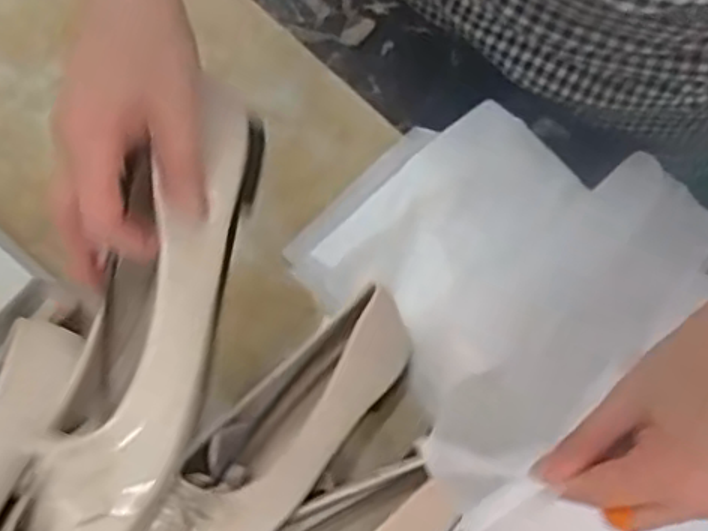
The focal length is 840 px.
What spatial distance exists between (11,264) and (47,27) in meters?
0.230

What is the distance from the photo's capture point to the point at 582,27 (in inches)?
21.66

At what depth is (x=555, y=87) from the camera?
2.164ft

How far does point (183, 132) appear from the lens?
15.95 inches

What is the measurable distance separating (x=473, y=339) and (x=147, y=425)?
0.269 metres

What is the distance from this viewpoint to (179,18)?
398 mm

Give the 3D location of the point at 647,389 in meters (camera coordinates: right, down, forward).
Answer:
(0.127, 0.054, 0.354)

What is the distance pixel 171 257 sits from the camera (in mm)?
417

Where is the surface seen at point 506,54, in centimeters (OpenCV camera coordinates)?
(11.7, -16.1, 65.1)

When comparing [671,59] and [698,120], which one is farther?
[698,120]

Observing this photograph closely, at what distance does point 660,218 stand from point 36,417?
477 mm

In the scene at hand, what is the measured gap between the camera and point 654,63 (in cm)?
57.1

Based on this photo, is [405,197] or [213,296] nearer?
[213,296]

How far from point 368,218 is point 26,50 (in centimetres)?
31.4

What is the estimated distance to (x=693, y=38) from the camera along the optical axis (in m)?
0.531

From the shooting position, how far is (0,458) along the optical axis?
1.884 feet

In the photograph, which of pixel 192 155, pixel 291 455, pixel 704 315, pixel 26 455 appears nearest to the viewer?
pixel 704 315

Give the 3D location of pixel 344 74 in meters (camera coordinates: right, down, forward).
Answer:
(-0.007, -0.155, 0.701)

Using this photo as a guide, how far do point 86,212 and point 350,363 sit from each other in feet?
0.730

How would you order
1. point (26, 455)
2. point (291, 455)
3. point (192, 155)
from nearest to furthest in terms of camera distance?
1. point (192, 155)
2. point (291, 455)
3. point (26, 455)

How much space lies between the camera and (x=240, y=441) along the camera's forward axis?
0.538 m

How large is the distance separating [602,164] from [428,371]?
0.252m

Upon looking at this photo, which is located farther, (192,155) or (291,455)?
(291,455)
